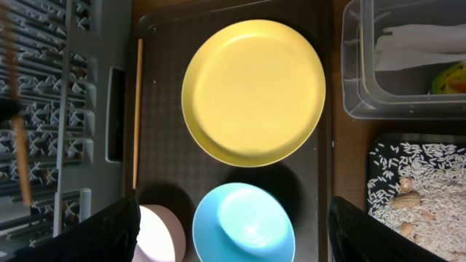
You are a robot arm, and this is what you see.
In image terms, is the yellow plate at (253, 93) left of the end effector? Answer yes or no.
No

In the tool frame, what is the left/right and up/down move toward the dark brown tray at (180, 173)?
7.5 cm left, 12.9 cm down

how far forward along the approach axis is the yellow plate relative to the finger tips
22.8 cm

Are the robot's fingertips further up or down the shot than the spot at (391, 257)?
Up

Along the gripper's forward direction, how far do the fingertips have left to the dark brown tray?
21.3 cm

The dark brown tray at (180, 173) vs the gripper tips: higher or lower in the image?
Higher

